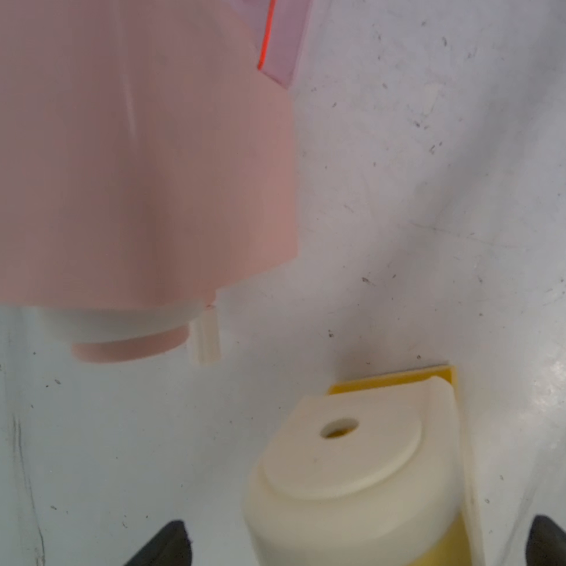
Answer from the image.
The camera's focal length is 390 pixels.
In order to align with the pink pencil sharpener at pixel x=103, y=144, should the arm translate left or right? Left
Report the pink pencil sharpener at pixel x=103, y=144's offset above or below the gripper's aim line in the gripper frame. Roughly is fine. Up by 0.08 metres
